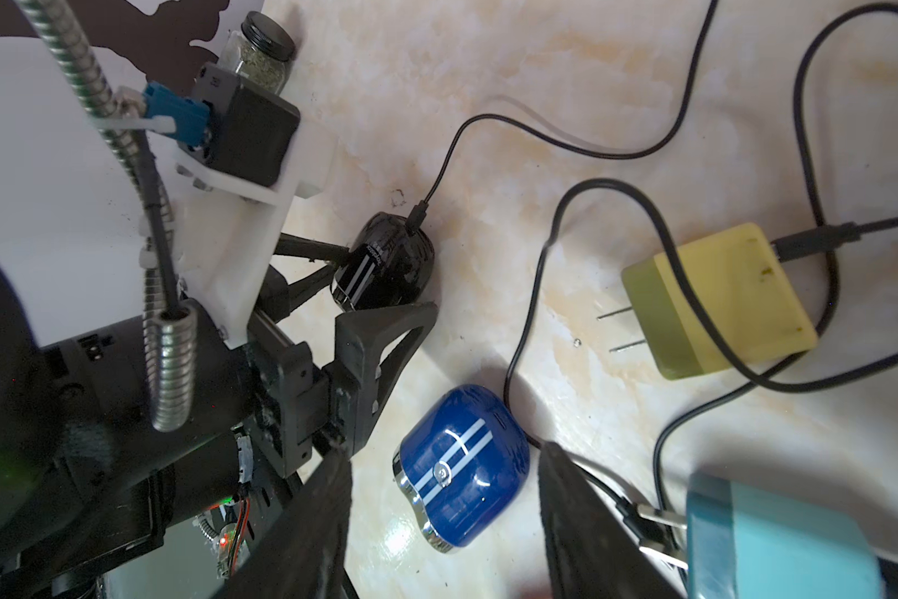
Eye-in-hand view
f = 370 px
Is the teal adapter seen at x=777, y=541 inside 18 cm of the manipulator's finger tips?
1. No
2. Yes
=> 2.
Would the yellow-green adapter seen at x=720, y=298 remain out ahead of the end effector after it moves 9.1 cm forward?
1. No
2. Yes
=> 1.
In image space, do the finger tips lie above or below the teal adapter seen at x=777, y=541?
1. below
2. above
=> 2.
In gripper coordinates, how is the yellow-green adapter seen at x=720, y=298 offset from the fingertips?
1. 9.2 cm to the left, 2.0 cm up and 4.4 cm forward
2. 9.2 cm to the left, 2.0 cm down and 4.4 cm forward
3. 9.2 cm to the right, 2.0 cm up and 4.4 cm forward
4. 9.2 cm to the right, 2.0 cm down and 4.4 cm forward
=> 3.
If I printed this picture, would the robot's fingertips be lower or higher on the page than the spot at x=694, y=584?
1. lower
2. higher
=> 2.
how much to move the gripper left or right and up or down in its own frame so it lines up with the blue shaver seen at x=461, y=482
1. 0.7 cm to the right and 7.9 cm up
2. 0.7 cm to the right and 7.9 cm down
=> 2.
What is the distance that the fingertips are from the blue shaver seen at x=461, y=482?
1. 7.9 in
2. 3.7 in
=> 2.
